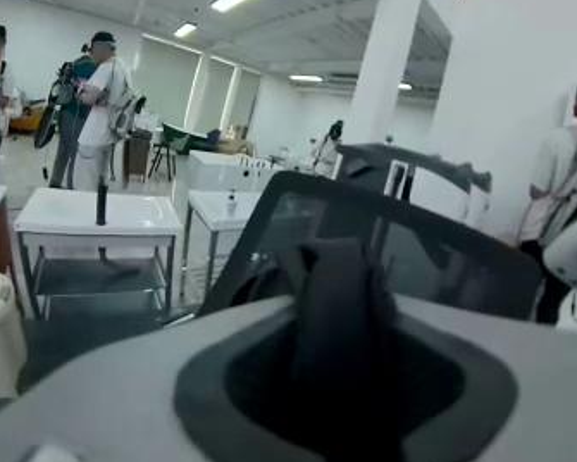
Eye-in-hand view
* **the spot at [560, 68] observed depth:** 1.081 metres
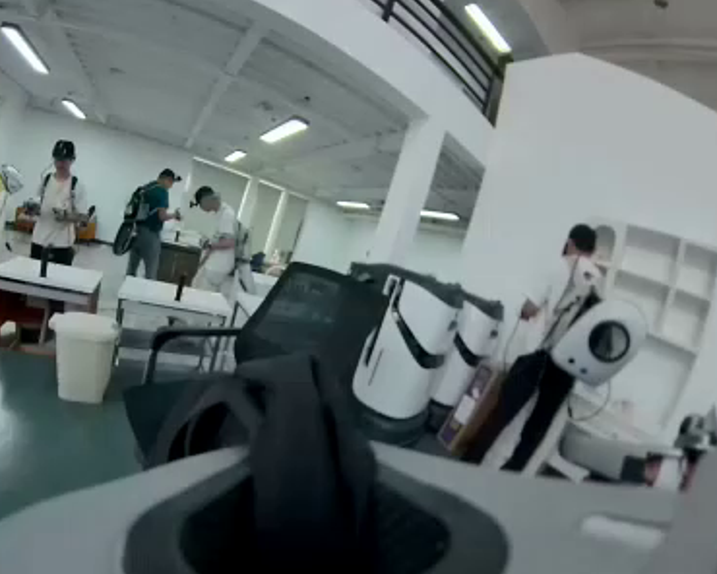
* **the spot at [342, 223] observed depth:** 5.667 metres
